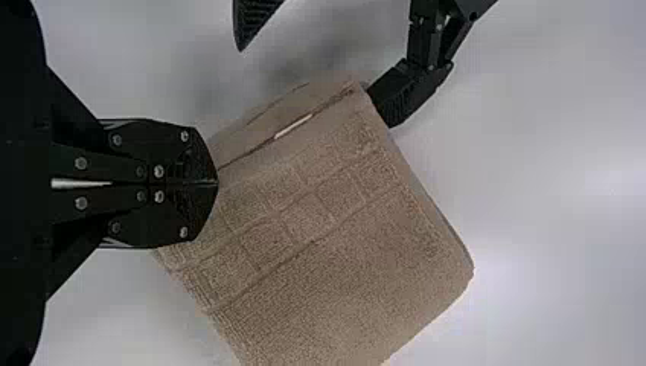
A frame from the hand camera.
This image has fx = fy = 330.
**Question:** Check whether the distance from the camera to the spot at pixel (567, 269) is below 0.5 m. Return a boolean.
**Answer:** True

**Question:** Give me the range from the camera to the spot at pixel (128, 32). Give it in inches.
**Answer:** It's about 8.0 in away.

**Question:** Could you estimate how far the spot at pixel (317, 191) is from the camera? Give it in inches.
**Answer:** The depth is 9.3 in.

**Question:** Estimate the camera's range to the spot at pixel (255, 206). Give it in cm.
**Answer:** I'd say 22.2 cm.

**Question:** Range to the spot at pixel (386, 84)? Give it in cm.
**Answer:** Roughly 23.4 cm from the viewpoint.

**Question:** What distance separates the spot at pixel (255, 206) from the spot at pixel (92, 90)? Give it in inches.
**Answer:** About 4.8 in apart.

